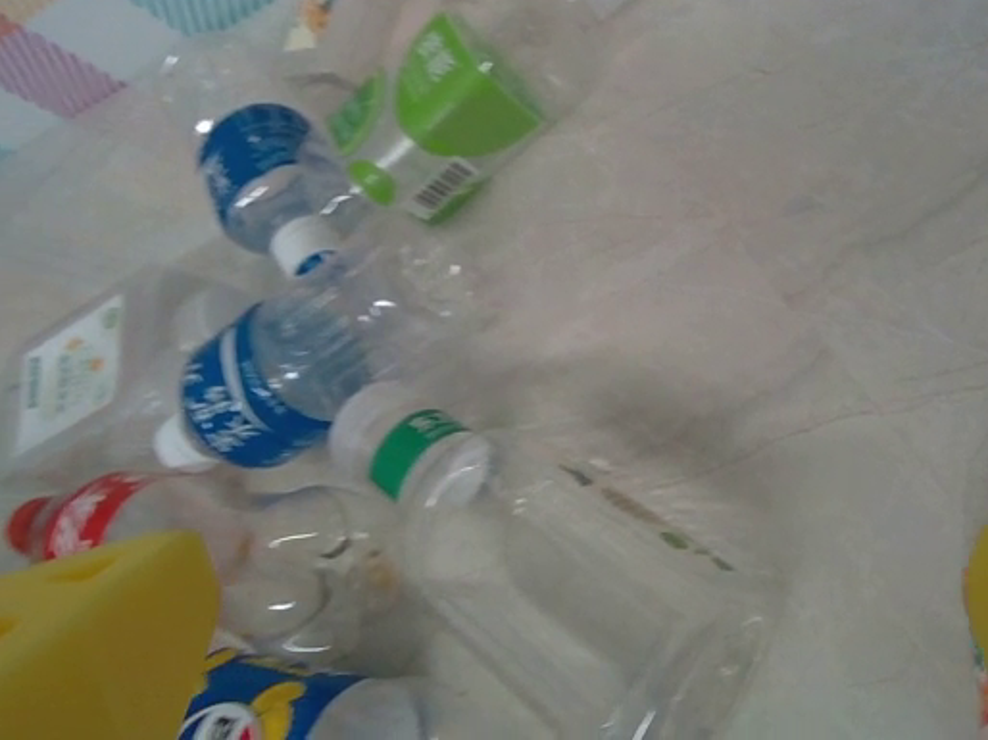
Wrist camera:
In tool coordinates, the vertical delta from the gripper's pointing axis to the bottle at pixel (619, 633) is 10 cm down.
Relative to the gripper, the green label at pixel (423, 427) is on the left.
The gripper's remaining advance to be level with the bottle at pixel (619, 633) is 7 cm.
